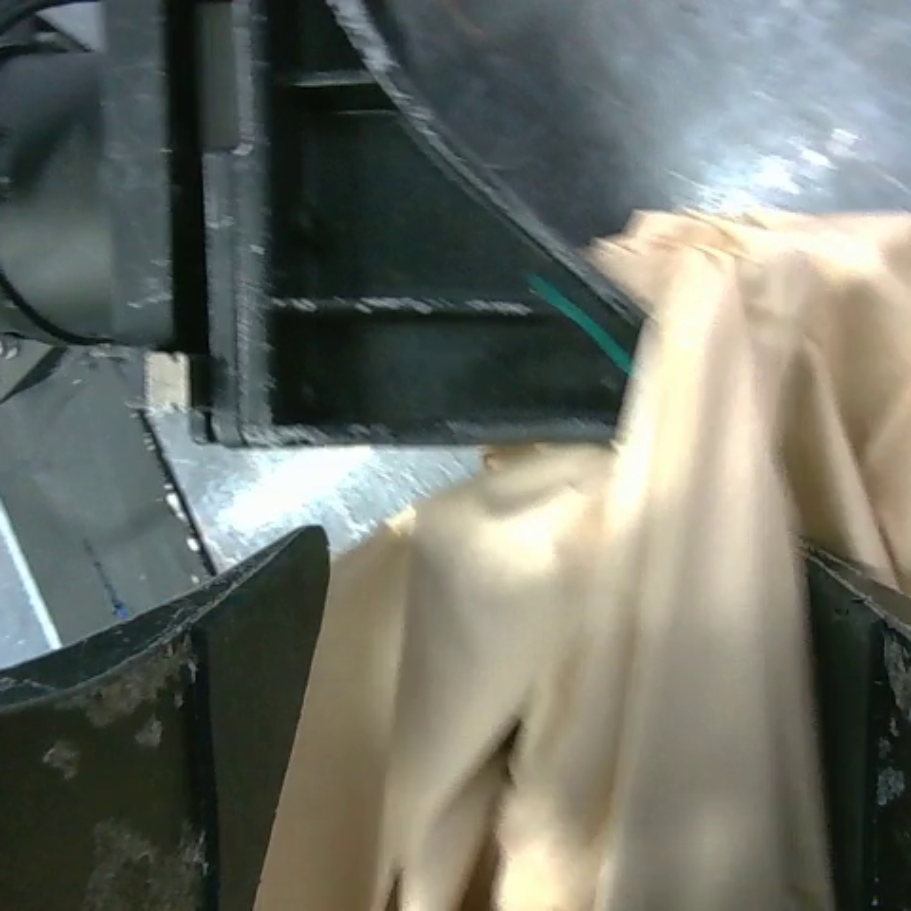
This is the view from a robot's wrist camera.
**Question:** distance gripper fingertips→the fabric at pixel (553, 722)? Answer in a sentence.
**Answer:** The distance from the fingertips to the fabric at pixel (553, 722) is 37 millimeters.

